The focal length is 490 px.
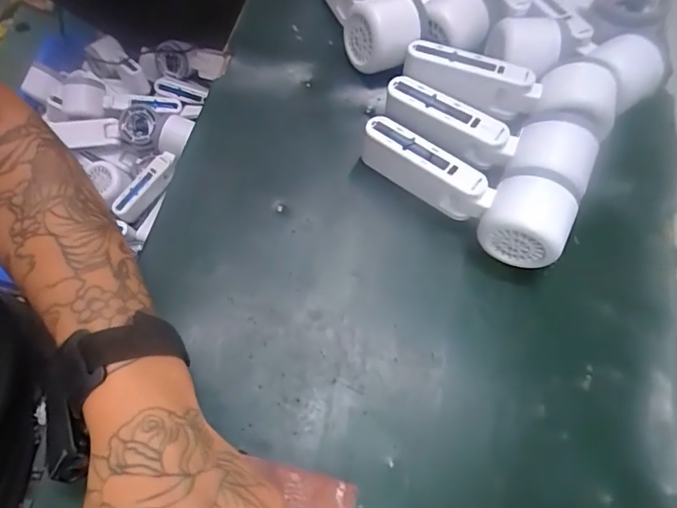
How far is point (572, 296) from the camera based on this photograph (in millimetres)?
387

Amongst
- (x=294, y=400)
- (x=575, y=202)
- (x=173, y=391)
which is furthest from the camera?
(x=575, y=202)

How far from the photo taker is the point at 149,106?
2.206ft

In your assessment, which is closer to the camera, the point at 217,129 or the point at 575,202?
the point at 575,202

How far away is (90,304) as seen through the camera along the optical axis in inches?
10.27

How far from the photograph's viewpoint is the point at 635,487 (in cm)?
33.5

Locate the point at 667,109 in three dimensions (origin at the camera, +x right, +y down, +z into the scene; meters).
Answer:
(0.289, -0.127, 0.472)

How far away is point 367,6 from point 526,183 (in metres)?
0.191

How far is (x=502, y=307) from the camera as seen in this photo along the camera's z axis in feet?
1.251

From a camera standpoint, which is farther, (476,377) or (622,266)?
(622,266)

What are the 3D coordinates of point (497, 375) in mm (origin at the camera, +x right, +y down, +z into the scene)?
(112, 86, 362)

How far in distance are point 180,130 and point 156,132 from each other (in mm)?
35

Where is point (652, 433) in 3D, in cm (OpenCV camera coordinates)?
(20.8, 12.0, 34.9)

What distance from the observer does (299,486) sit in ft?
0.911

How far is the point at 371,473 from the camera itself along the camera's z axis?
323 mm

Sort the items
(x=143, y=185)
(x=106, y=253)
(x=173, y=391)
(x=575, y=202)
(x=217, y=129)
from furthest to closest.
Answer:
1. (x=143, y=185)
2. (x=217, y=129)
3. (x=575, y=202)
4. (x=106, y=253)
5. (x=173, y=391)

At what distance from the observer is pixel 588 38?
1.448 feet

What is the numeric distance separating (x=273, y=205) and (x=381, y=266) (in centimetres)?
9.8

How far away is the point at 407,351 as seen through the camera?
0.357 m

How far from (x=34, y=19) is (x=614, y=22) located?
137.1 cm

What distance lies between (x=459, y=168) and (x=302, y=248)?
130 millimetres

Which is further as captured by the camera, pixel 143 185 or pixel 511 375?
pixel 143 185

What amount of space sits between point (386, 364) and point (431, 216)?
124mm
